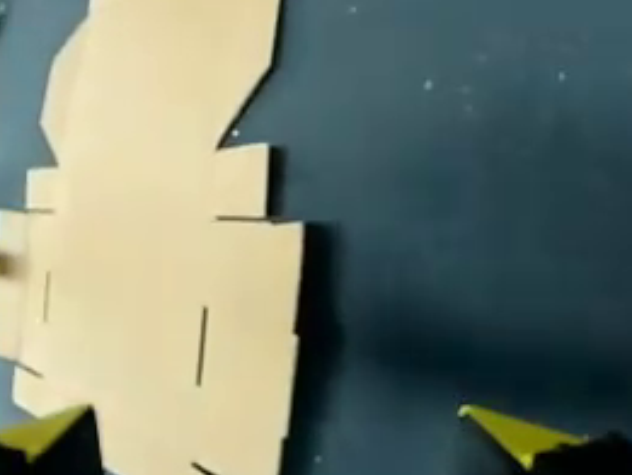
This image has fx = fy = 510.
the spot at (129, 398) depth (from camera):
30.2 centimeters
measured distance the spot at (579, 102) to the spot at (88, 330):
33.4 centimeters
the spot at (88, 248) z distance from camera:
34.5 centimeters
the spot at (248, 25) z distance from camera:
27.3 centimeters
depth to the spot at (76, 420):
8.4 centimeters
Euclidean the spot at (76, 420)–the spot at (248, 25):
24.6 centimeters
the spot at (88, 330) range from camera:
33.6 centimeters
